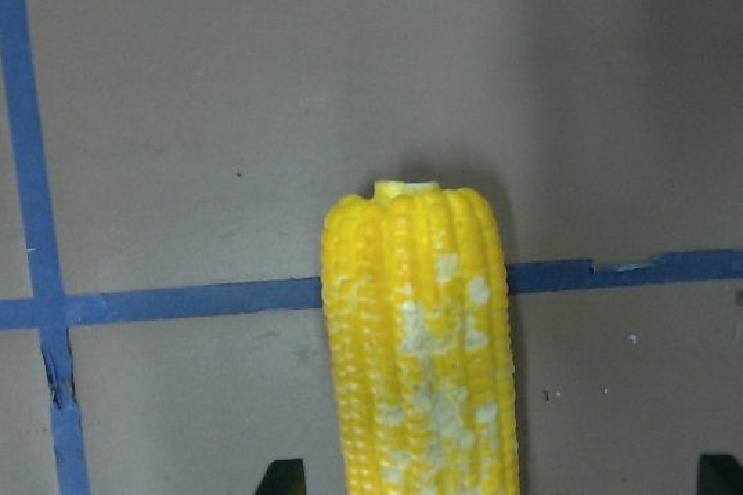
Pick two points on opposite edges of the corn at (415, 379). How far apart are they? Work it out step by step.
Real size ≈ 4.8 cm
Edge pixels: (335, 386), (512, 371)
Apparent size = sqrt((512 - 335)^2 + (386 - 371)^2) = 178 px
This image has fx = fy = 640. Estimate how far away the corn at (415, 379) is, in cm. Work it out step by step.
Distance from the camera = focal length * real size / apparent size = 640 * 4.8 / 178 = 17.3 cm
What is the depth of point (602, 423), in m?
0.212
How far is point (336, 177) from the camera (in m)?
0.204
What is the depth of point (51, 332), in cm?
20.8
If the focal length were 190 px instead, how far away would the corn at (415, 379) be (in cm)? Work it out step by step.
Distance from the camera = focal length * real size / apparent size = 190 * 4.8 / 178 = 5.1 cm
